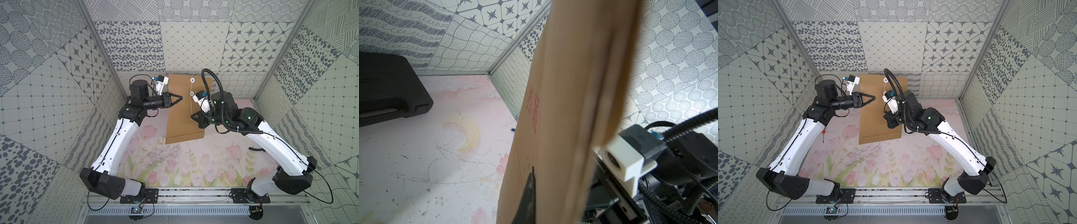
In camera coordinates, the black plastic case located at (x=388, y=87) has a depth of 13.7 inches.
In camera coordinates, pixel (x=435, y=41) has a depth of 18.1 inches.
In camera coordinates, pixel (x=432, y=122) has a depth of 17.7 inches.
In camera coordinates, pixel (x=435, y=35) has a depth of 17.3 inches.
